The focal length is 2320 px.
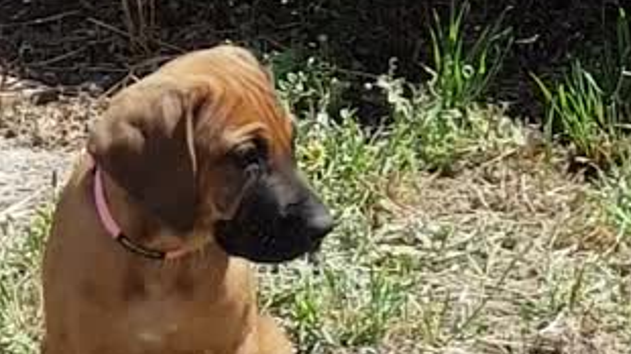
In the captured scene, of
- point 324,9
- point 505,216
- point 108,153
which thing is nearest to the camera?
point 108,153

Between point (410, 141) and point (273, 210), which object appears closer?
point (273, 210)

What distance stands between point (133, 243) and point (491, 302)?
147cm

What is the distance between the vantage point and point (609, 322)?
15.5ft

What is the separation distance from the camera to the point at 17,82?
6131 mm

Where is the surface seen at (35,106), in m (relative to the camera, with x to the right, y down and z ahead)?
(-0.72, -0.18, 5.97)

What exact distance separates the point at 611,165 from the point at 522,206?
284 millimetres

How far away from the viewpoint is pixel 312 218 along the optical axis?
345cm

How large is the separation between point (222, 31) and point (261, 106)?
119 inches

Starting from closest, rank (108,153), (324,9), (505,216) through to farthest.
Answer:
(108,153)
(505,216)
(324,9)

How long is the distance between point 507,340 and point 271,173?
130 centimetres

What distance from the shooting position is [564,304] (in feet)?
15.7

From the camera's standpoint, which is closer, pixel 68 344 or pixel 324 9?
pixel 68 344

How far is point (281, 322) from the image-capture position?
463 centimetres

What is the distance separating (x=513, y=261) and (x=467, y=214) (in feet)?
1.04

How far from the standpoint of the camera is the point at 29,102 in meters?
5.99

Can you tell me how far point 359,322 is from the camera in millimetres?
4601

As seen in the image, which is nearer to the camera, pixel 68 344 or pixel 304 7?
pixel 68 344

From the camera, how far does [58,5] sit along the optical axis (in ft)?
22.2

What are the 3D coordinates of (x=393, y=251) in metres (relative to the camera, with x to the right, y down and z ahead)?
(0.17, 0.16, 5.02)

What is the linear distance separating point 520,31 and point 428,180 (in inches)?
45.3

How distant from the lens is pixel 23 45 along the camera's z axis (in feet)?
21.1

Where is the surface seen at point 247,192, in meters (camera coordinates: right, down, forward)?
(-0.10, 0.02, 3.47)
